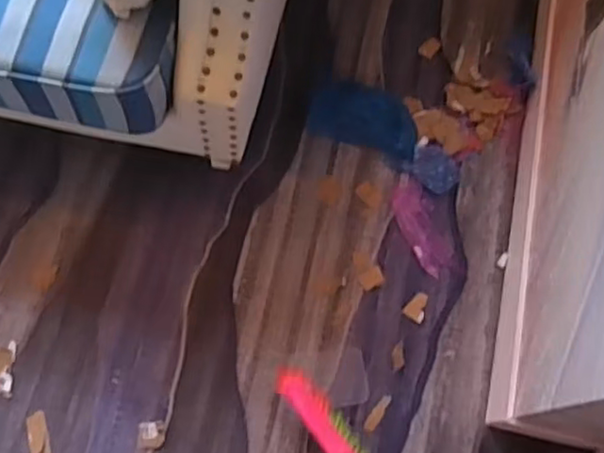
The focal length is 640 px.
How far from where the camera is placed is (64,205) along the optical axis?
131.5 cm

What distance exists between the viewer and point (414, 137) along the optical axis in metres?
1.408

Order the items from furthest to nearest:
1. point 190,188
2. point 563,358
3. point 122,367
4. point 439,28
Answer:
point 439,28 > point 190,188 > point 122,367 > point 563,358

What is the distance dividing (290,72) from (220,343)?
0.606m

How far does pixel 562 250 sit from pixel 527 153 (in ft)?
1.126

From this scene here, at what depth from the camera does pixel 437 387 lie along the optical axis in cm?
124.7

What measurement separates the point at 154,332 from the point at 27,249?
315 millimetres

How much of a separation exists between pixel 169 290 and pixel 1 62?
52.2 centimetres

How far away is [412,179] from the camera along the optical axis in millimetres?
1382

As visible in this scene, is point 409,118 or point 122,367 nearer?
point 122,367

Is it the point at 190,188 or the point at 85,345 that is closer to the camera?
the point at 85,345

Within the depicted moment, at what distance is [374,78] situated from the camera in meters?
1.466

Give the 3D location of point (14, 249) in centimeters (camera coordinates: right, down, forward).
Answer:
(-58.2, 4.6, 128.1)

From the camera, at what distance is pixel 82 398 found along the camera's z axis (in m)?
1.197

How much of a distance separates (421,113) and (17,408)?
1.024m

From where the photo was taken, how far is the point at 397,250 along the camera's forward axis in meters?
1.333

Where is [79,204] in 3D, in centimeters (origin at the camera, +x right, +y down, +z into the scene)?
(-46.3, -4.5, 131.9)

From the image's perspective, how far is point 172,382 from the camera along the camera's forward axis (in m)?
1.221

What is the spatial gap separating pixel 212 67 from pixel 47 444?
741 mm

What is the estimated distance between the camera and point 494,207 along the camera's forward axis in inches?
54.17

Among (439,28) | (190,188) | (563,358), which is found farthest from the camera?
(439,28)

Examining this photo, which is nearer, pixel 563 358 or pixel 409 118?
pixel 563 358

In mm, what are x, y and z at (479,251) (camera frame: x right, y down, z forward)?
(366, 52, 1343)
